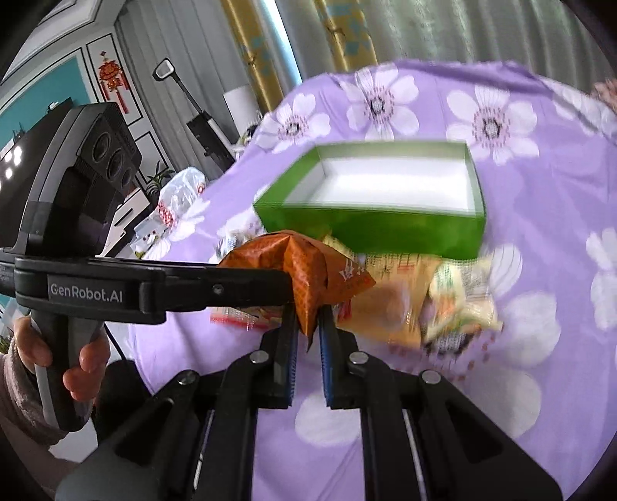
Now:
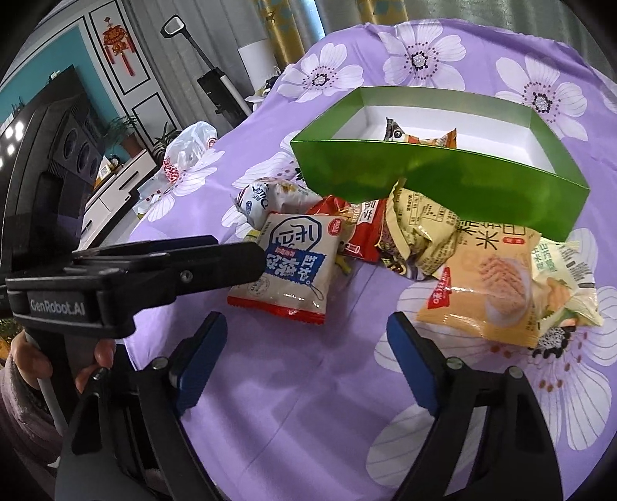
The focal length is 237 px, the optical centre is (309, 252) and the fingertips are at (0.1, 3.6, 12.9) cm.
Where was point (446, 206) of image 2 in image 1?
[361, 247]
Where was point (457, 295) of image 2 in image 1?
[355, 311]
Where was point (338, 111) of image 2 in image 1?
[297, 170]
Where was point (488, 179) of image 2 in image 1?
[402, 223]
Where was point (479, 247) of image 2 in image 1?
[378, 276]
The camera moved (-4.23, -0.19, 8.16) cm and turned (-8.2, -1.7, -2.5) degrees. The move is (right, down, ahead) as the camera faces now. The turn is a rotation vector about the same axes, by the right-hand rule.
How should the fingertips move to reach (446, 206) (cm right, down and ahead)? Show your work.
Same point in image 1: (361, 247)
Lens distortion: too large to triangulate
Depth: about 17.0 cm
Right of the camera: about 11.3 cm
Down from the camera: about -3.8 cm
From the fingertips = (right, down, depth) - fingertips = (11.3, -3.8, 17.0) - (0.1, 3.6, 12.9) = (11.2, -7.4, 4.1) cm
Would closing now pinch that exact spot? no
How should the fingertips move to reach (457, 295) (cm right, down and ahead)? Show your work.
Same point in image 1: (355, 311)
Lens distortion: too large to triangulate
Depth: about 11.6 cm
Right of the camera: about 8.5 cm
Down from the camera: about 2.5 cm
From the fingertips = (right, down, depth) - fingertips = (8.5, 2.5, 11.6) - (0.1, 3.6, 12.9) = (8.4, -1.1, -1.3) cm
Would closing now pinch that exact spot? no
